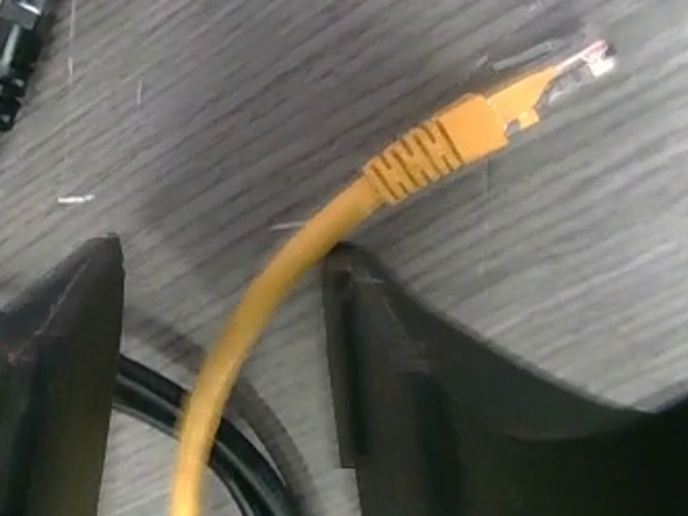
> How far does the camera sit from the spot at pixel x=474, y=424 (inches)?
2.8 inches.
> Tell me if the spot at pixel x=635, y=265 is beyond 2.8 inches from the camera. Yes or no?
Yes.
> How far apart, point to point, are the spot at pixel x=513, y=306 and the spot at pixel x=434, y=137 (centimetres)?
3.7 centimetres.
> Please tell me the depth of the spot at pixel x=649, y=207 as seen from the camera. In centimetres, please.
14.6 centimetres.
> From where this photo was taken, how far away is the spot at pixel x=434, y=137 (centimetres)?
13.7 centimetres.
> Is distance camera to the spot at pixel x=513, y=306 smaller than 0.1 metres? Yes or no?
No.
